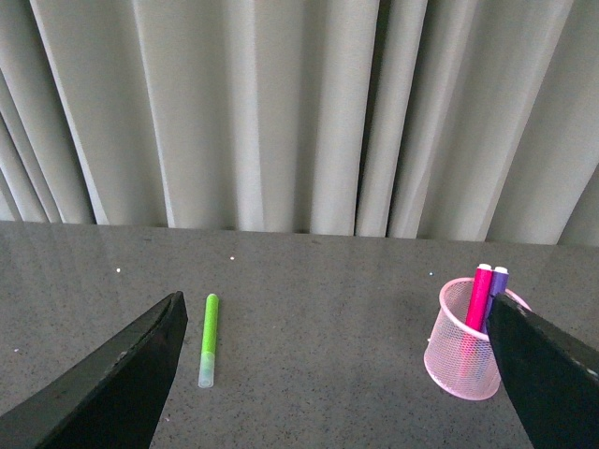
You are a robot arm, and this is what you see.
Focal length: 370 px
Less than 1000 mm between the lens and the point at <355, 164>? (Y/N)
Y.
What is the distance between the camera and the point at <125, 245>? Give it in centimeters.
61.0 cm.
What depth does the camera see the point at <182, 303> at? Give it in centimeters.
9.9 cm.
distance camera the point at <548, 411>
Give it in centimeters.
7.8 cm.
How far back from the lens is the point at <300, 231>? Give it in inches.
27.2 in.
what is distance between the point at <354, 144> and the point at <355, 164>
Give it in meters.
0.035 m.
